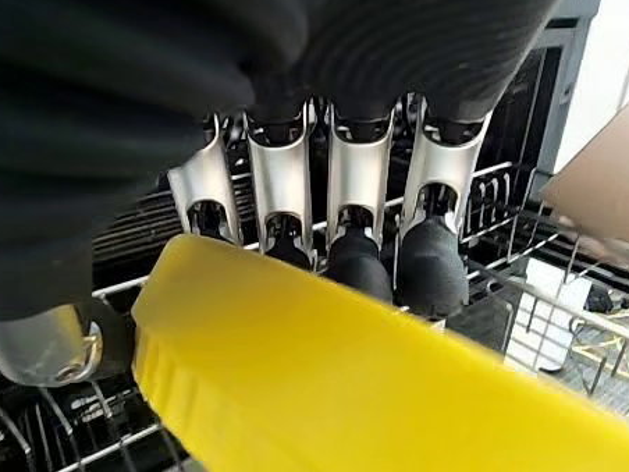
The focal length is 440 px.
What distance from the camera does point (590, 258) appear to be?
1.309 ft

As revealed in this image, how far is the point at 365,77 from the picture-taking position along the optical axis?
84mm

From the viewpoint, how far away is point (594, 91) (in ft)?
1.60

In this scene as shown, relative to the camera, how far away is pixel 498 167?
425mm

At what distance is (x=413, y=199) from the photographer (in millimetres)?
129

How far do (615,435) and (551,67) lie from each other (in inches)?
17.11

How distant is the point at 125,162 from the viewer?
0.06 metres

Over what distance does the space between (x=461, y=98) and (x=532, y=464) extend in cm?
7.1

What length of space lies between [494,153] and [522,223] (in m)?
0.07

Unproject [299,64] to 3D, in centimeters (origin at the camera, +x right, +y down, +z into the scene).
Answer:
(-0.2, -2.9, 8.0)

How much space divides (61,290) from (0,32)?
42mm

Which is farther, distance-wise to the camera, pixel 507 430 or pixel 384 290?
pixel 384 290

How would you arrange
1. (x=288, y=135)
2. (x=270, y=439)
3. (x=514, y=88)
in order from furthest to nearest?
(x=514, y=88), (x=288, y=135), (x=270, y=439)

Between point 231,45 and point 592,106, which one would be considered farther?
point 592,106

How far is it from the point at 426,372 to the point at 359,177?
0.07 meters

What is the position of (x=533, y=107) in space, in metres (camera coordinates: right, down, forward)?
(0.209, -0.120, 0.436)

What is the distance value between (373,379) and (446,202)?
0.197 feet

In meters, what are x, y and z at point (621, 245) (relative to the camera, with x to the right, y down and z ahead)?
(0.250, 0.009, 0.359)

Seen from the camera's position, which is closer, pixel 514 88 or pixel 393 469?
pixel 393 469

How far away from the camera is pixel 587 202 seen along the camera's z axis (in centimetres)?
37.2

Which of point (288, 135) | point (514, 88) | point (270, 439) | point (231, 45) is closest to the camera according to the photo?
point (231, 45)

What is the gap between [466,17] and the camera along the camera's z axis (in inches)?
2.83

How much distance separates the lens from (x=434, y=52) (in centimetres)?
7.9
